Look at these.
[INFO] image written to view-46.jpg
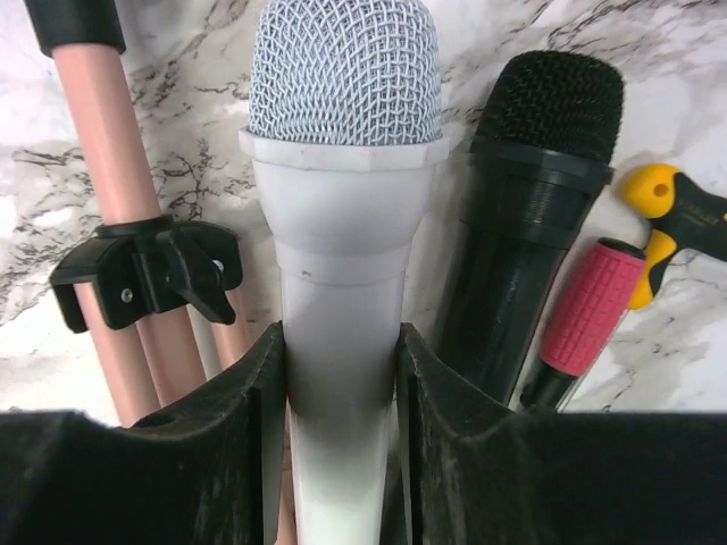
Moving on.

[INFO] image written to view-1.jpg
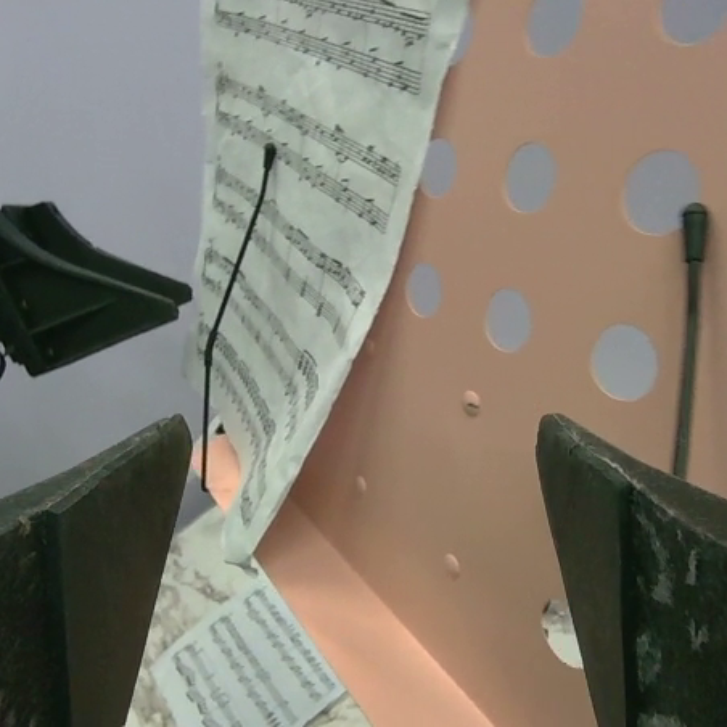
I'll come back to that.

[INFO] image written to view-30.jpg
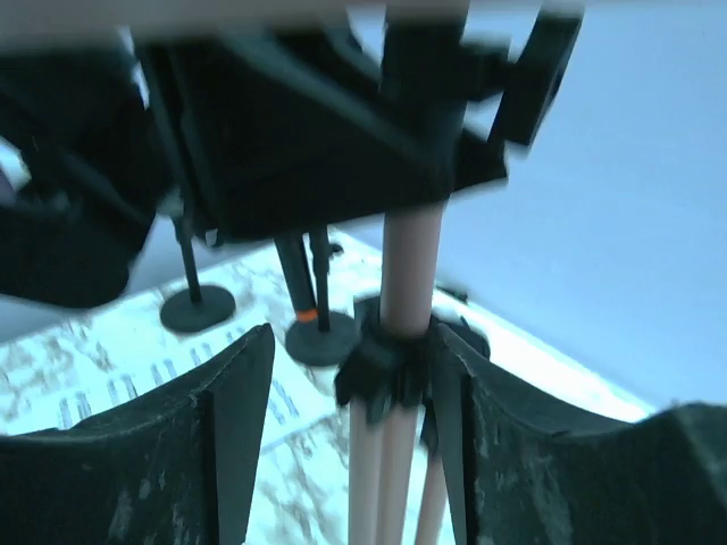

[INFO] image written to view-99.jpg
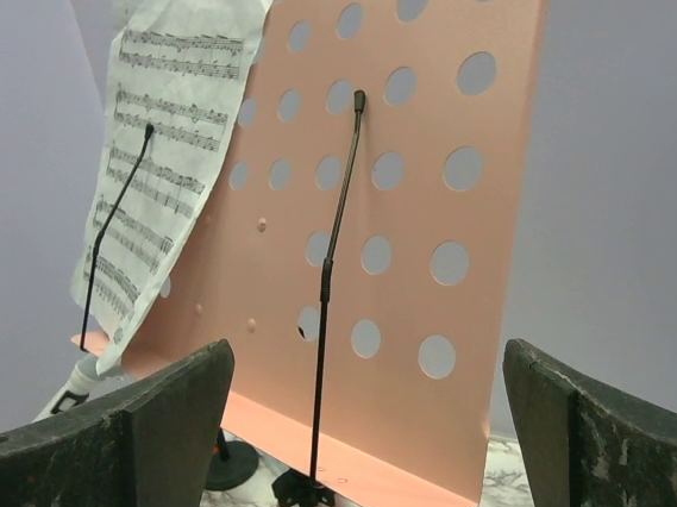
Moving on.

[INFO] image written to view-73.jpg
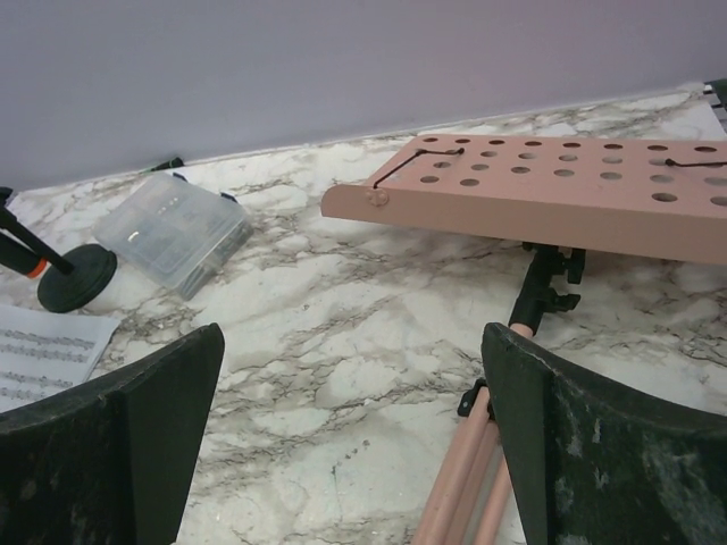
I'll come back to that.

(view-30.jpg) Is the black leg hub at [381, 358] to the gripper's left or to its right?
right
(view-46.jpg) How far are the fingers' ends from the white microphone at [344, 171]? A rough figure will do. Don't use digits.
seven centimetres
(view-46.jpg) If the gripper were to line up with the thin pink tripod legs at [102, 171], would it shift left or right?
left
